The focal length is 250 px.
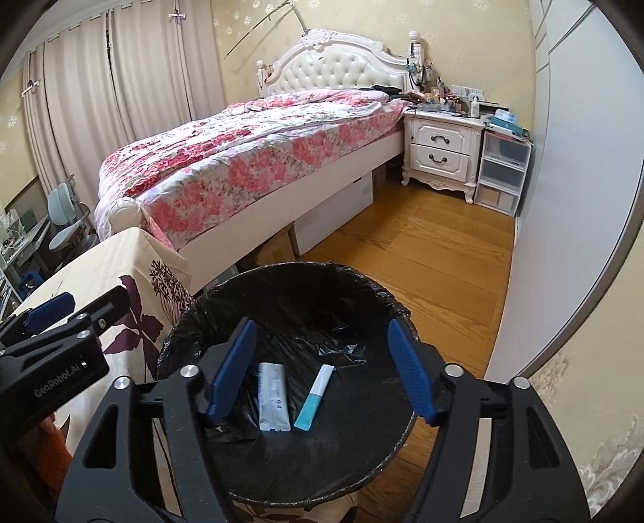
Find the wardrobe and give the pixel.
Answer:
(564, 201)

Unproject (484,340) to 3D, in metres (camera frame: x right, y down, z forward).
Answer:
(0.589, 0.296, 0.734)

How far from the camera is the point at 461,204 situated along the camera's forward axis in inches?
56.95

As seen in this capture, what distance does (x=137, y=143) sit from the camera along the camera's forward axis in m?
1.47

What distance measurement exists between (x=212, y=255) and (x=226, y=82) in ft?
9.84

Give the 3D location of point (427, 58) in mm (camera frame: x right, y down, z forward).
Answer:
(796, -1538, 1297)

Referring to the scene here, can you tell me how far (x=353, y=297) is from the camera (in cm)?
29.1

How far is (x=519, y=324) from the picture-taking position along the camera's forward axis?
522mm

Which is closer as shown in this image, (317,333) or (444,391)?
(444,391)

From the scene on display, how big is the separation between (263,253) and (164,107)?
2.55 meters

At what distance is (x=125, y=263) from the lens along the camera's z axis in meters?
0.25

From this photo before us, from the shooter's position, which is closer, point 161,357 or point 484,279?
point 161,357

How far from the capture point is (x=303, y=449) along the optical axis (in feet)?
0.69

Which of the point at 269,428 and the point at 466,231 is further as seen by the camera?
the point at 466,231

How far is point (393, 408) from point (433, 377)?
0.15 metres

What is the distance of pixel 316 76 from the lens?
187.8 centimetres

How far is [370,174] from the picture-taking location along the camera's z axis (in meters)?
1.38
